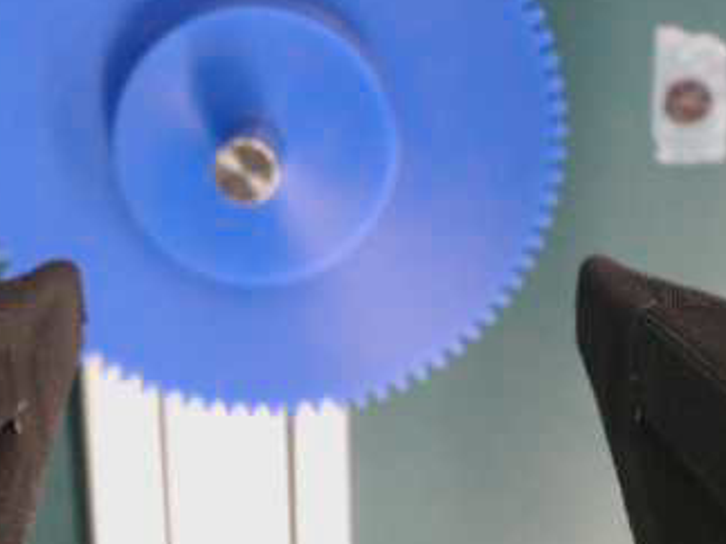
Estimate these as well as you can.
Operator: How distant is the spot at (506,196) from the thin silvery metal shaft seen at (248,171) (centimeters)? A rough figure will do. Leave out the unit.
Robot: 6
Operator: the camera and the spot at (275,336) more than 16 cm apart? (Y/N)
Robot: Y.
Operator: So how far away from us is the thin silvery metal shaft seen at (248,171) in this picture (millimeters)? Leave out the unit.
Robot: 267
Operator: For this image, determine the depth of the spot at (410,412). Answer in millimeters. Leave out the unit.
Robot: 369
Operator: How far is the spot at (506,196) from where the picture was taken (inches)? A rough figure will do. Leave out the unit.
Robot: 12
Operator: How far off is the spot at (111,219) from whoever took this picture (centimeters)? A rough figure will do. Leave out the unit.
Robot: 30
